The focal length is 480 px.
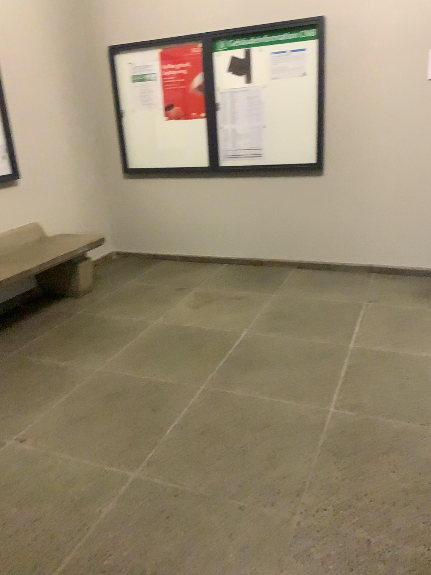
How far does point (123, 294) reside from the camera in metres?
3.97

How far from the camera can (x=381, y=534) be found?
5.28 feet

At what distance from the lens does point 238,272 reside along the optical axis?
4324 mm

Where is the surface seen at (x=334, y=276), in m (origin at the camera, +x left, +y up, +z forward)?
(-1.02, 0.04, 4.05)

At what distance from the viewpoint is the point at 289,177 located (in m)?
4.13

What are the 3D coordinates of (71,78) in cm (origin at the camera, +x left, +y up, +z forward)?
(129, 184, 433)

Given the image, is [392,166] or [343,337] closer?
[343,337]

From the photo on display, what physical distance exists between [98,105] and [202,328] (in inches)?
104

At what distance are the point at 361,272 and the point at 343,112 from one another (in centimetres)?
132

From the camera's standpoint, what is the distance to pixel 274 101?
13.0 ft

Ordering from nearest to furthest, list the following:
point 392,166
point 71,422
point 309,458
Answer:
point 309,458 → point 71,422 → point 392,166

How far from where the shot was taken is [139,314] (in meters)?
3.55

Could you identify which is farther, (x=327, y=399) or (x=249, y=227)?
(x=249, y=227)

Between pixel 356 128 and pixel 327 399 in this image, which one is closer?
pixel 327 399

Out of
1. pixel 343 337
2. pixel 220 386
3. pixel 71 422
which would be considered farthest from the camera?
pixel 343 337

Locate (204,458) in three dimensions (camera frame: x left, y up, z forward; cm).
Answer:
(4, -75, 203)

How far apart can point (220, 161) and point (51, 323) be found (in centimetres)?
203

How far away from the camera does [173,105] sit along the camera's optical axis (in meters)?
4.31

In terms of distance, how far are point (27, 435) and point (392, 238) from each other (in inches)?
122

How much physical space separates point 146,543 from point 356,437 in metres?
0.99

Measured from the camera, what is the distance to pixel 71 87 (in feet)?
14.2

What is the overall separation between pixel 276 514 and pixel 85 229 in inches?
141

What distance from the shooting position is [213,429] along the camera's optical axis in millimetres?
2211
